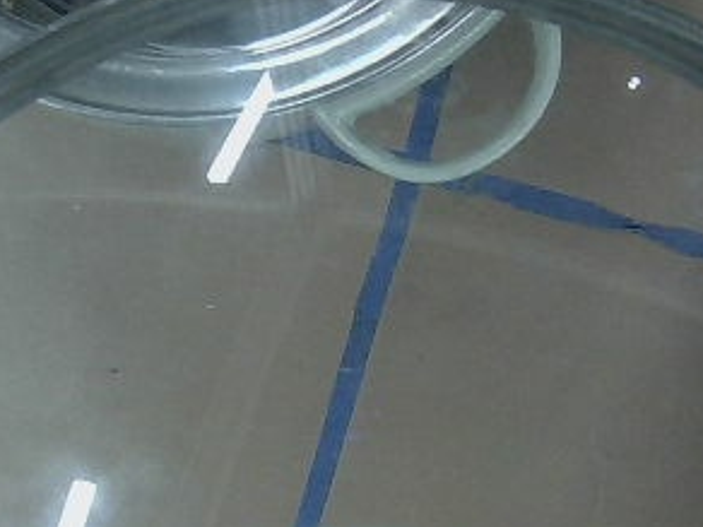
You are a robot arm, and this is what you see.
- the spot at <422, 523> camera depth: 18.0 in
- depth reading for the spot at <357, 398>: 17.7 in
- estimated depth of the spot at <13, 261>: 15.1 in
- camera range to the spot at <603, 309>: 17.7 in
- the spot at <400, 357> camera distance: 17.7 in
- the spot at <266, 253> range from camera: 16.8 in
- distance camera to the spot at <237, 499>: 17.2 in
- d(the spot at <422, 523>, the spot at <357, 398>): 2.4 in
